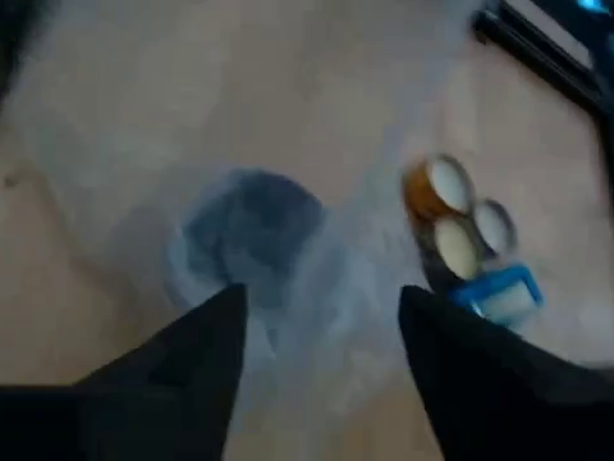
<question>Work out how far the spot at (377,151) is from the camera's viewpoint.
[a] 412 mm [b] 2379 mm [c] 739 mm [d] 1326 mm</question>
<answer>a</answer>
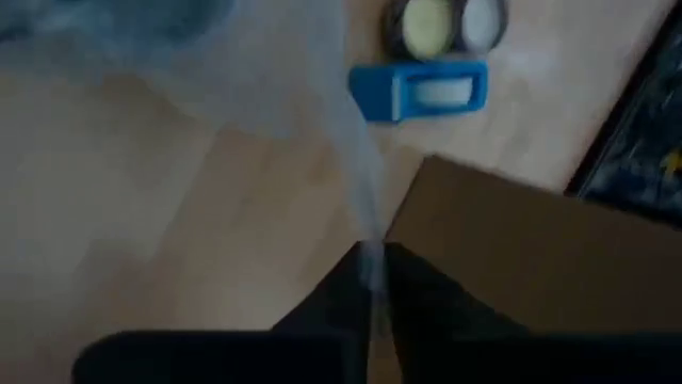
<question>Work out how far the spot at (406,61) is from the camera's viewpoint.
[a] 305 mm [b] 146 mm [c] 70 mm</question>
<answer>a</answer>
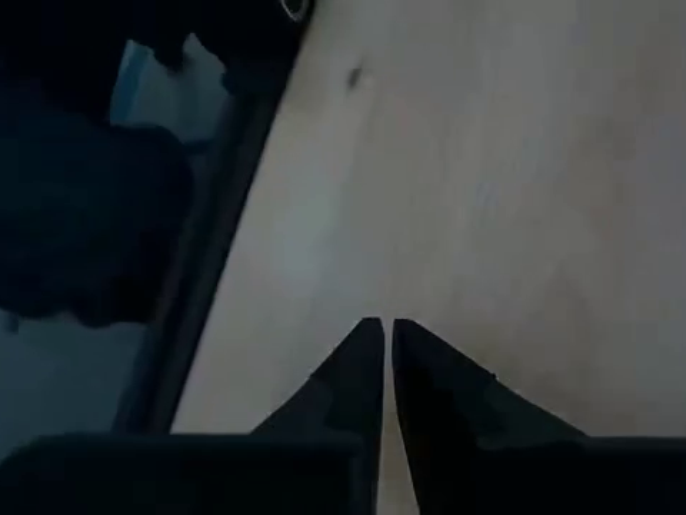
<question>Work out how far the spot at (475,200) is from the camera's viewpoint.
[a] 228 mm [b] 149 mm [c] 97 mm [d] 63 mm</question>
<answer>b</answer>
